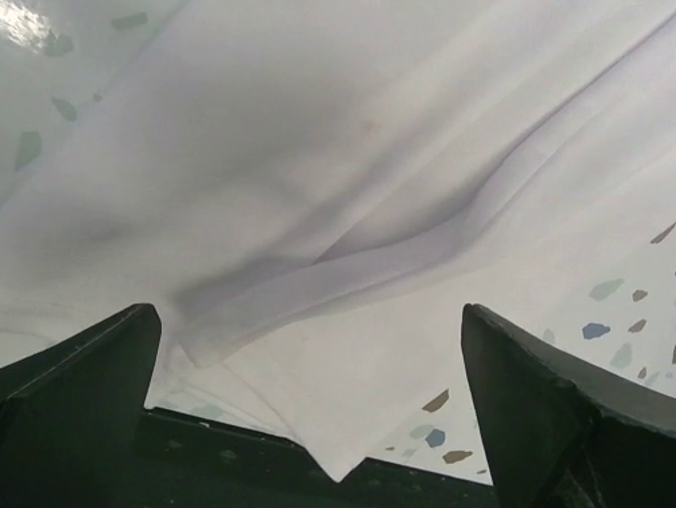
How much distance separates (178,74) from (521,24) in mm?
125

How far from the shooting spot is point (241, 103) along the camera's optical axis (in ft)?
0.58

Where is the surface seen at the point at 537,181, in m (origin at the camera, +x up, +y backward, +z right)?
(0.032, -0.227, 0.087)

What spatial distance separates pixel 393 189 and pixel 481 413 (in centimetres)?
10.3

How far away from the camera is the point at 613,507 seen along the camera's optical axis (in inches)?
2.85

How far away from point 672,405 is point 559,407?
1.7cm

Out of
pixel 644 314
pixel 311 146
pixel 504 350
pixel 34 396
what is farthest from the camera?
pixel 644 314

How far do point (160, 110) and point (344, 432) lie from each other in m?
0.19

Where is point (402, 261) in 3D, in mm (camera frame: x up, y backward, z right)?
(-3, -230, 28)

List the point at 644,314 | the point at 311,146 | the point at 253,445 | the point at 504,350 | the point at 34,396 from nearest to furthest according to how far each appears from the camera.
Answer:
the point at 34,396 < the point at 504,350 < the point at 311,146 < the point at 253,445 < the point at 644,314

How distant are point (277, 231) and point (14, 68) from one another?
10.2 centimetres

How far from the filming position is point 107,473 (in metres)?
0.12

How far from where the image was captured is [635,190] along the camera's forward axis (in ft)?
0.80

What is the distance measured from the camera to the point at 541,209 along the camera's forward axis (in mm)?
235

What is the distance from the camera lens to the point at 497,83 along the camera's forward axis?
0.20 metres

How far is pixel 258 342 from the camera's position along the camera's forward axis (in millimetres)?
231

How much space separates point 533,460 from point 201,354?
0.16 metres

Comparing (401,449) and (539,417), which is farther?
(401,449)

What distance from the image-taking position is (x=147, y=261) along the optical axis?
7.78 inches

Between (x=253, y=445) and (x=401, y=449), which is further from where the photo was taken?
(x=401, y=449)

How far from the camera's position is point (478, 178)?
0.716ft

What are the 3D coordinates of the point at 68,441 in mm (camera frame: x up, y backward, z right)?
(-36, -100, -51)

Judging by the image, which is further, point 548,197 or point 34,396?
point 548,197
